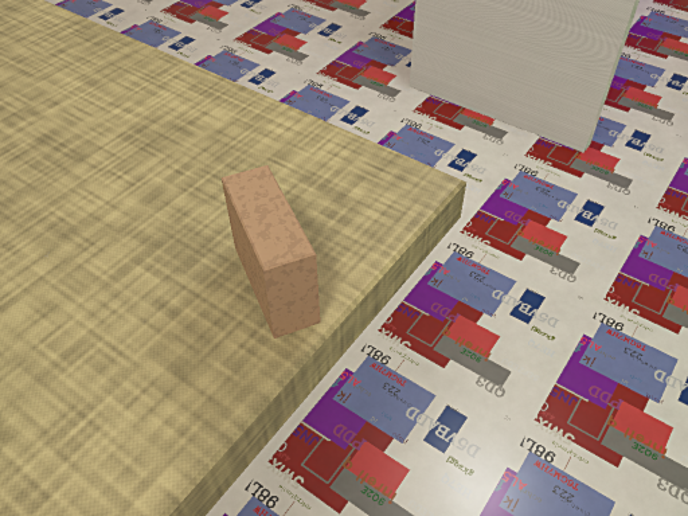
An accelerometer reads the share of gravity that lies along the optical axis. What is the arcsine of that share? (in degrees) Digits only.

48

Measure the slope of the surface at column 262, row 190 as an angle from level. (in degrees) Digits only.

0

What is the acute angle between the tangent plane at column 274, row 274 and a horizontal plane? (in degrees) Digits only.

89

